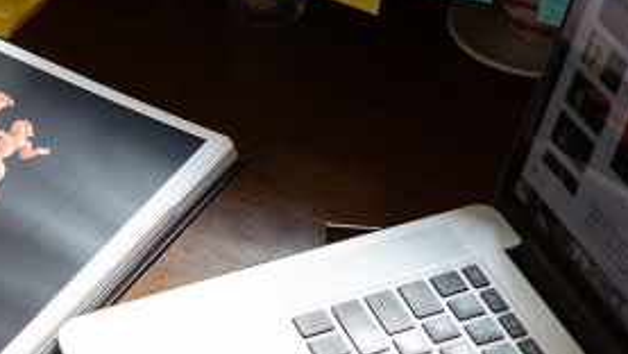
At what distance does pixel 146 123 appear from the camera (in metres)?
0.75

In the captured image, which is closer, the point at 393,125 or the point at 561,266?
the point at 561,266

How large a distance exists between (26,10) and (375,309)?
44cm

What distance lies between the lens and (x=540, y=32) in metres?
0.82

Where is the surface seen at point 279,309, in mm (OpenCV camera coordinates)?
(-20, 76, 609)

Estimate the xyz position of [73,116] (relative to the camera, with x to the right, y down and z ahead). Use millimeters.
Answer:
(-174, -44, 757)

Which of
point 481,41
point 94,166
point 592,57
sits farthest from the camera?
point 481,41

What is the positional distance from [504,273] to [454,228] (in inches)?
1.8

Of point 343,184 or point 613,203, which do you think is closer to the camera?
point 613,203

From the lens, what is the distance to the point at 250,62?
0.86 metres

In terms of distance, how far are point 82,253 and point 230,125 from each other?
0.18 m

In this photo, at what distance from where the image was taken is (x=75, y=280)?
643 mm

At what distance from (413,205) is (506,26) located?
0.22 metres

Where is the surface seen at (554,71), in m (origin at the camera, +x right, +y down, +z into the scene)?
(0.13, -0.06, 0.59)

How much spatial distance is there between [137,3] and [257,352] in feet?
1.39

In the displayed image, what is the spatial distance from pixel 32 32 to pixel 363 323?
0.42 meters

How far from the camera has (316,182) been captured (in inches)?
29.7

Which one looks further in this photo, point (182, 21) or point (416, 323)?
point (182, 21)

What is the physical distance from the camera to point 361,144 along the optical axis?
0.79 m

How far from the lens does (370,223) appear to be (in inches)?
28.4

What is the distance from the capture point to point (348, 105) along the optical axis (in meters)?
0.82

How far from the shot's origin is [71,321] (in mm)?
602

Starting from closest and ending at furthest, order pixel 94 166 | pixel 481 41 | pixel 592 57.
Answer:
pixel 592 57, pixel 94 166, pixel 481 41
